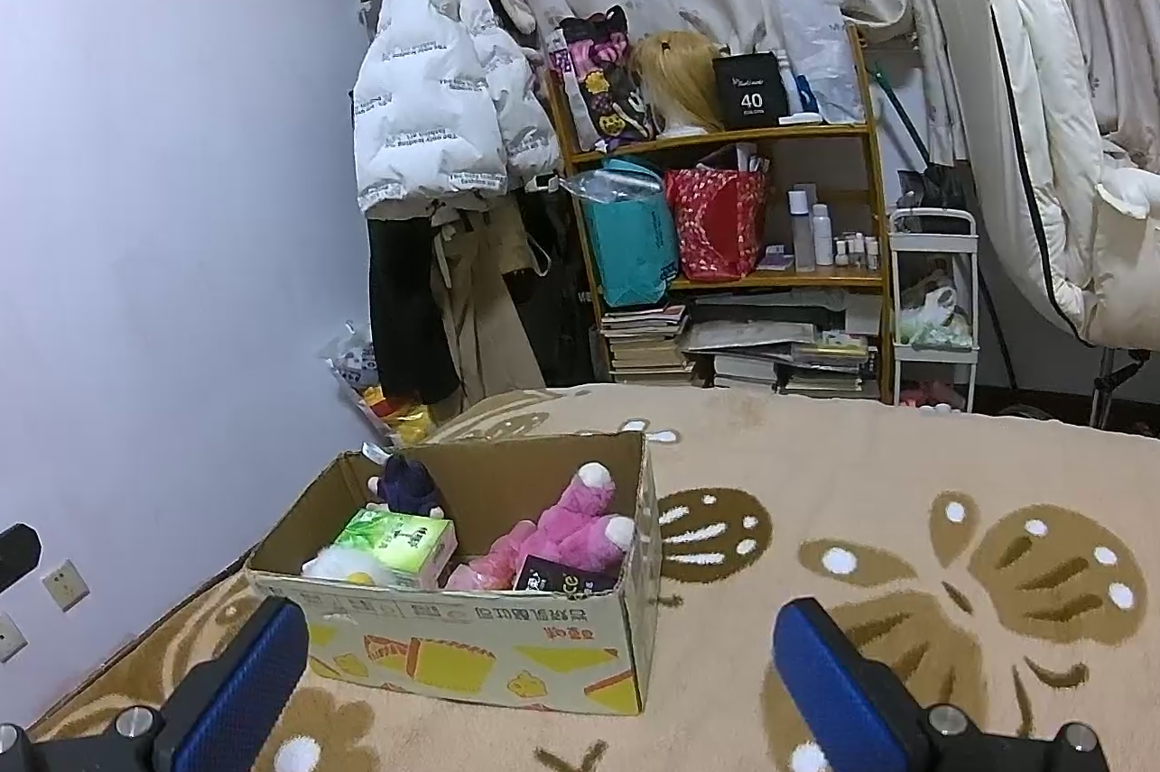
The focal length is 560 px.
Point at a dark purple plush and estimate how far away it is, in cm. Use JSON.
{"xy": [409, 489], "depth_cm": 38.4}
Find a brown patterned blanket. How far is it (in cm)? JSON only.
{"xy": [927, 647], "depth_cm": 26.4}
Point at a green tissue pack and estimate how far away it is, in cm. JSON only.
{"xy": [400, 543], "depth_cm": 34.6}
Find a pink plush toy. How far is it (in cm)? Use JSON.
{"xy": [571, 534], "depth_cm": 32.3}
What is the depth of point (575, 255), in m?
1.35
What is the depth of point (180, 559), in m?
1.06
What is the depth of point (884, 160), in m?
1.02
